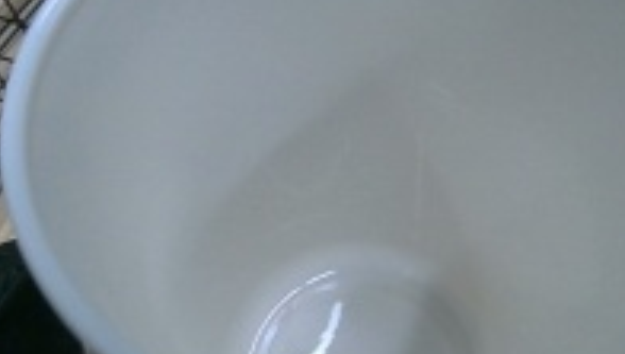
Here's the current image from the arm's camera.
So is the spot at pixel (71, 59) further from the camera than 6 centimetres, would you say? Write 1 for yes and 0 for no.
Answer:
1
camera to the spot at pixel (333, 215) distance pls
Measure in centimetres. Digits only.
Answer:
14.5
The spot at pixel (585, 199) is how far from the camera? Measure in centimetres. Digits only.
Answer:
9.6
Which sits further from the lens, the spot at pixel (470, 84) or the spot at pixel (90, 275)?
Answer:
spot at pixel (470, 84)
What's the depth of the spot at pixel (575, 221) in this frame? Measure in centimetres. Digits only.
Answer:
10.0
